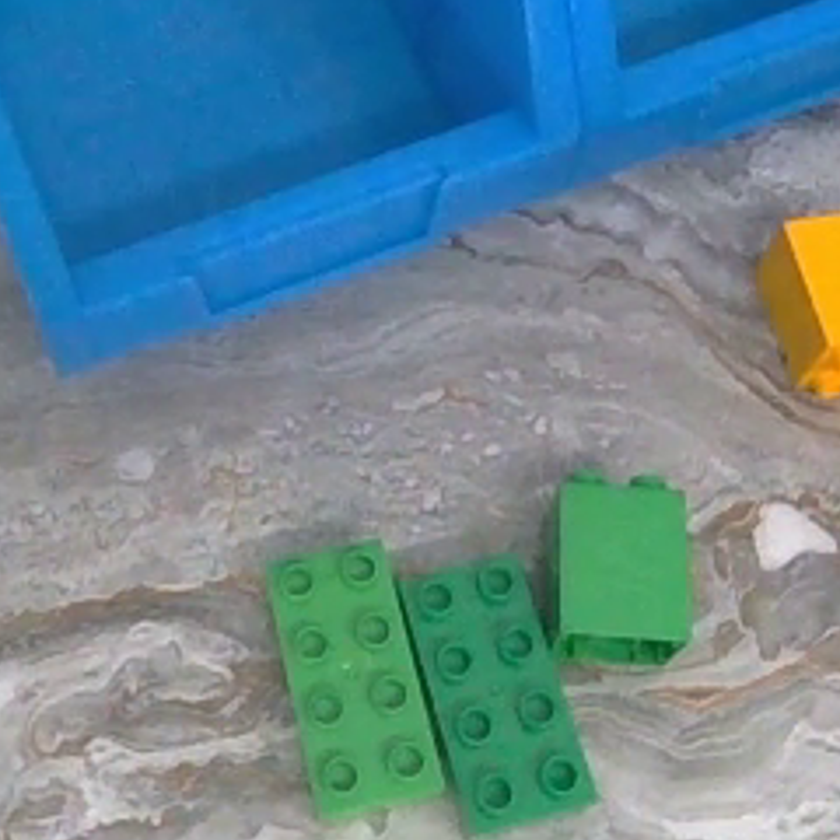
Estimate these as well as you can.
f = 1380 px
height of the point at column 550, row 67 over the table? Its height is 7.4 cm.
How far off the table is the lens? It's 36.8 cm up.
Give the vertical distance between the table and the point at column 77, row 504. Its height is 0.0 cm.
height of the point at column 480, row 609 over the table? Its height is 1.9 cm.
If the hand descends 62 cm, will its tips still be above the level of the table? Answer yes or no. No
